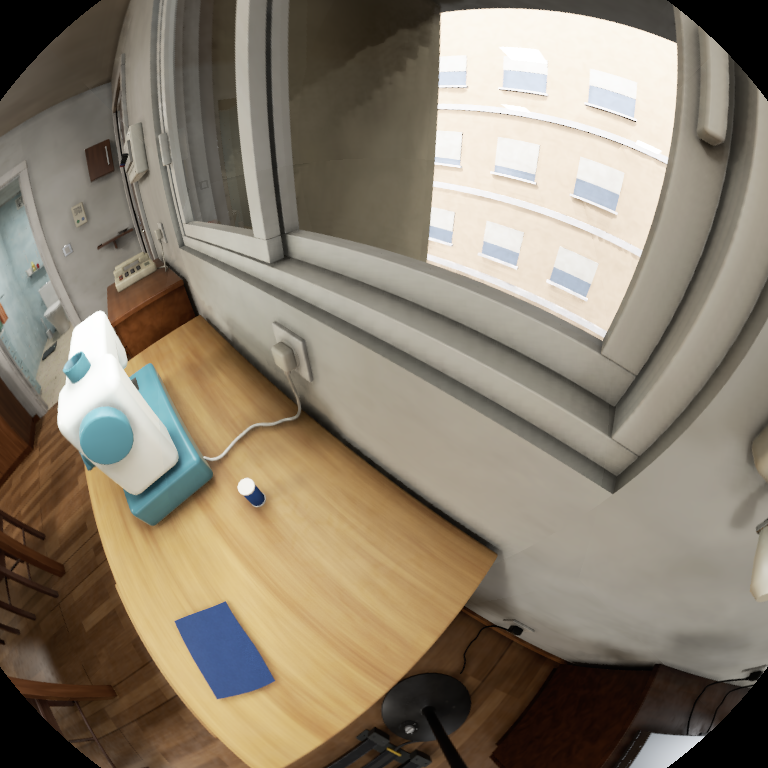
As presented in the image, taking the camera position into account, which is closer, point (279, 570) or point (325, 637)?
point (325, 637)

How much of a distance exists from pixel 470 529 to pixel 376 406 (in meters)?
0.247

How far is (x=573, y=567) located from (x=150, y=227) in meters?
1.852

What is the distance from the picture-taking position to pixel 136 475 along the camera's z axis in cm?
30.3

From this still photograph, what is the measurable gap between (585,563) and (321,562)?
1.189 feet

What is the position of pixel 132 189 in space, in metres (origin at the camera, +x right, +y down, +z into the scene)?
(-1.806, -1.397, 1.146)

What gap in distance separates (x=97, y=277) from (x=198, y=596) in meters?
2.744

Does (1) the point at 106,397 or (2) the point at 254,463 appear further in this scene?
(2) the point at 254,463

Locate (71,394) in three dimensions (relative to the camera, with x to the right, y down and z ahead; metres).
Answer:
(-0.401, 0.013, 0.211)

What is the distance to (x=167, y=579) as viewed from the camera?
0.295 meters

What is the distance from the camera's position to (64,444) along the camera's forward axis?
3.847 feet

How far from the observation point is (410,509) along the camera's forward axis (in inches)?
16.44

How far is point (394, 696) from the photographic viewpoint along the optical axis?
22.74 inches

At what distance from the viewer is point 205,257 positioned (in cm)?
55.9

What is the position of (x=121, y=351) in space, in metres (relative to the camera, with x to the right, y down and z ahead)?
(-0.544, -0.067, 0.418)

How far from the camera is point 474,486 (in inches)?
12.64

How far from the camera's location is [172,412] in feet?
1.483

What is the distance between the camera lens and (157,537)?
341 mm

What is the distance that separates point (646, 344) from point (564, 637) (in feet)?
2.606

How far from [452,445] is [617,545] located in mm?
229

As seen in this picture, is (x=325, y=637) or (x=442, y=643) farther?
(x=442, y=643)

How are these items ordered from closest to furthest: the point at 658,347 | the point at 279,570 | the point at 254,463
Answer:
the point at 658,347
the point at 279,570
the point at 254,463

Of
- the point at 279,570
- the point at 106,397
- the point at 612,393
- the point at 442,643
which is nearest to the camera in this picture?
the point at 612,393
